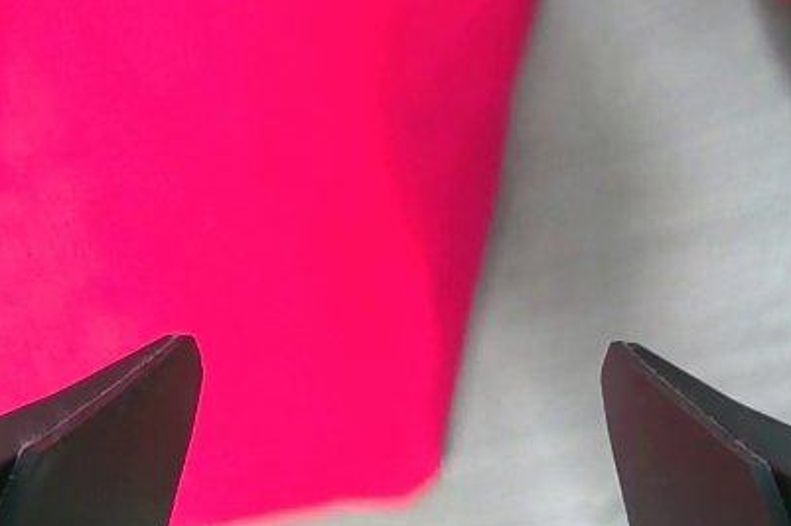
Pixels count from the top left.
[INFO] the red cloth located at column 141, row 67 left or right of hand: Left.
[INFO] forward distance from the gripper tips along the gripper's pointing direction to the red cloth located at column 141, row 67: 10.3 centimetres.
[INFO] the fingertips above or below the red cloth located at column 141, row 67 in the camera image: Below.
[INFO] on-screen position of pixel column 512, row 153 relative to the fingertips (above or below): Above.
